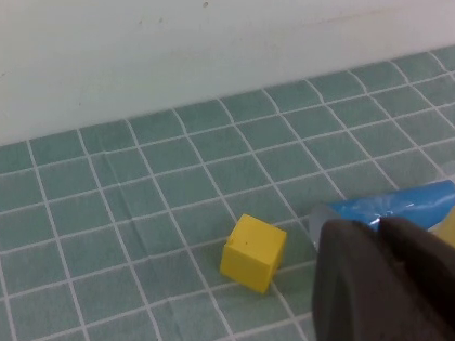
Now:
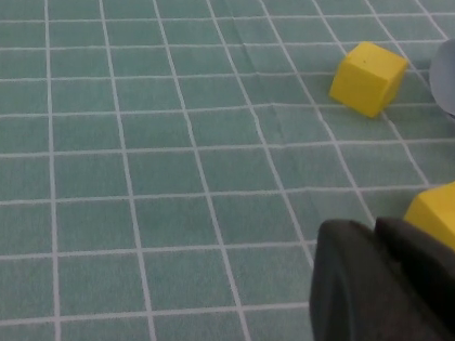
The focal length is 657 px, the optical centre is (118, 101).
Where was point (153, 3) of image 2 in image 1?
[37, 181]
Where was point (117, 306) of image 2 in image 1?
out of view
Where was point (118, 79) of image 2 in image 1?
[12, 298]
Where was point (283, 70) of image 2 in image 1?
[174, 247]
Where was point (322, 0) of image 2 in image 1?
[200, 142]
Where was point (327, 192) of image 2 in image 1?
out of view
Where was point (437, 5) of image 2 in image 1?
[307, 127]
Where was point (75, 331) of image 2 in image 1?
out of view
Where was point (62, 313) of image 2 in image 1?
out of view
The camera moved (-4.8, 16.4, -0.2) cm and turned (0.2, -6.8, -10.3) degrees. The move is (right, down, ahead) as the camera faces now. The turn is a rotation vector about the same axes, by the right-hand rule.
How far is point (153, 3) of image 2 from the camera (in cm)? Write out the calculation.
Same point in image 1: (37, 181)
Lens distortion: small
Without the rotation = (37, 181) rotated by (-0.2, 6.8, 10.3) degrees = (102, 174)
Shift in y = 174 - 3 = 171 px
Pixels from centre = 174 - 101 = 73 px
Depth = (focal length * move down - pixels from centre * move ahead) / shift = (657 * 16.4 - 73 * (-0.2)) / 171 = (10774.8 - (-14.6)) / 171 = 10789.4 / 171 = 63.1 cm
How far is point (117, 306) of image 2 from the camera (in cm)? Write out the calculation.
Same point in image 1: out of view, so can't triangulate
Estimated depth ≈ 36.8 cm
